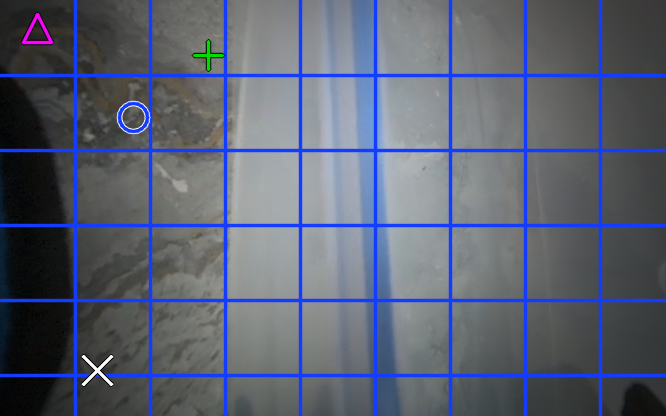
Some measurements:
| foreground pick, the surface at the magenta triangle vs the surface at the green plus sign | The surface at the magenta triangle |
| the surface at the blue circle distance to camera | 138 millimeters |
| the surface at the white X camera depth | 134 millimeters |
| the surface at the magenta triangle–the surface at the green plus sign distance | 37 millimeters |
